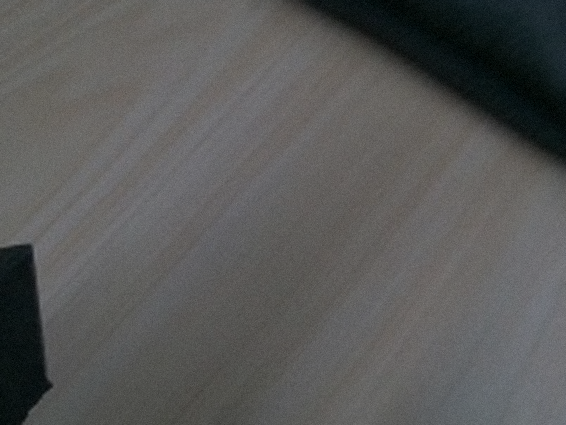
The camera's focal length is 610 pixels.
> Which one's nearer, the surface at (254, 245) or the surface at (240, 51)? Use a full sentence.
In the comparison between the surface at (254, 245) and the surface at (240, 51), the closer to the camera is the surface at (254, 245).
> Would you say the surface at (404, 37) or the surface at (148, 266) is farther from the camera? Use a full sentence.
Of the two, the surface at (404, 37) and the surface at (148, 266), the farther is the surface at (404, 37).
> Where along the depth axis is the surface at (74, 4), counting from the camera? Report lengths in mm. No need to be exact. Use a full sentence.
The distance between the lens and the surface at (74, 4) is 202 mm.
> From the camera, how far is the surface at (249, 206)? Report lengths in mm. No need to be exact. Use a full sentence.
The surface at (249, 206) appears at a camera distance of 166 mm.
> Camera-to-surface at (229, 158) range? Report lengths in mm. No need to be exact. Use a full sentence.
The surface at (229, 158) sits 174 mm from the camera.
